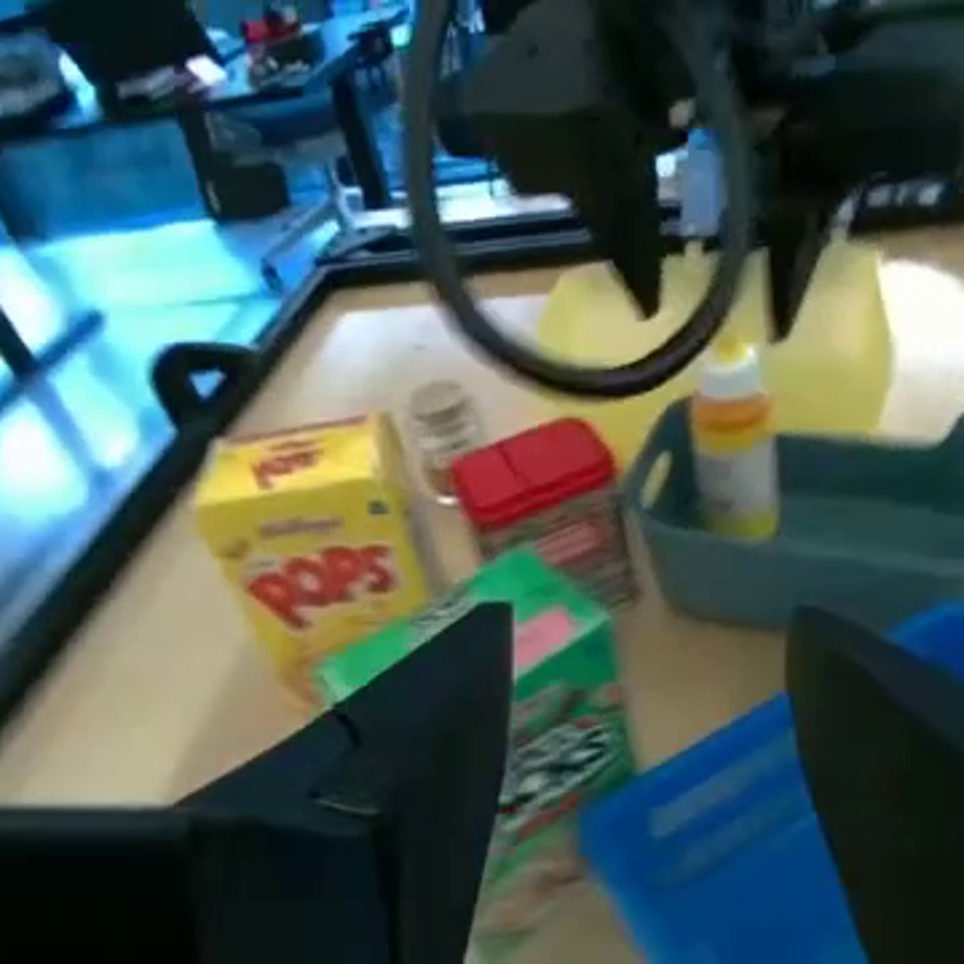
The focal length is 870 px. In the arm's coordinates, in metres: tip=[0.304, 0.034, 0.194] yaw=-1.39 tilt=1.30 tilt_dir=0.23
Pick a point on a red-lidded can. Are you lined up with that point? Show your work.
Red-lidded can: at (539, 496)
Going straight down, the gripper lands: below the picture
Error right in the picture ≈ -0.041 m
Error up in the picture ≈ 0.202 m
Picture right, in the arm's axes = (cos(yaw), sin(yaw)) = (cos(-1.39), sin(-1.39)) = (0.180, -0.984)
Picture up, in the arm's axes = (-sin(yaw), cos(yaw)) = (0.984, 0.180)
Move = error right * picture right + error up * picture up = -0.041 * (0.180, -0.984) + 0.202 * (0.984, 0.180) = (0.191, 0.077) m
Target = tip + move = (0.304, 0.034) + (0.191, 0.077) = (0.495, 0.111) m
Distance to move = sqrt(0.191^2 + 0.077^2) = 0.206 m
Lined up (within 0.02 m)? 0.206 >= 0.02, so no
